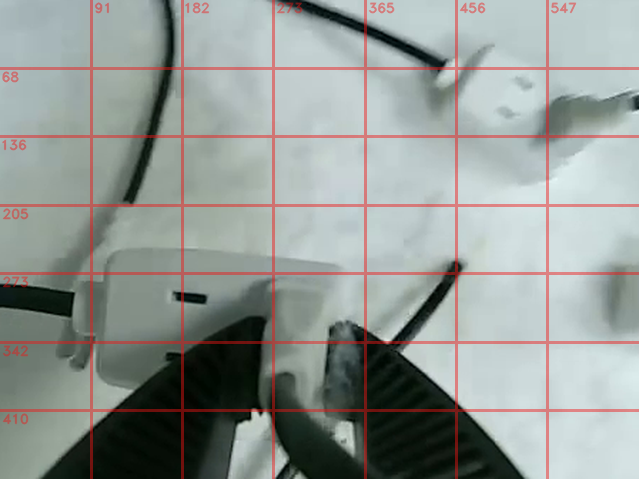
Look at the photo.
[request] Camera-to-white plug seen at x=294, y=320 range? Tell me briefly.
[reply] About 4.9 inches.
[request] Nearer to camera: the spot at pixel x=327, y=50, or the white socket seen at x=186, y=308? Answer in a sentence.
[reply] The nearer one is the white socket seen at x=186, y=308.
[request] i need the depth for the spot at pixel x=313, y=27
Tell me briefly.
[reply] About 9.5 inches from the camera.
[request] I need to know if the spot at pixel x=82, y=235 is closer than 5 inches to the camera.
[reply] Nope.
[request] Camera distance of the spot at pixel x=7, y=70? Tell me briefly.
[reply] 8.8 inches or so.
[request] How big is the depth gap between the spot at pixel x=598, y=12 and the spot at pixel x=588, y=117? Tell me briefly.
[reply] Approximately 2.4 inches.
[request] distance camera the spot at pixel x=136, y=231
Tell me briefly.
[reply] Roughly 8.5 inches.
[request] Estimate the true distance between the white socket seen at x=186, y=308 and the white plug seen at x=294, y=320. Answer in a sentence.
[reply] The distance is about 1.1 inches.
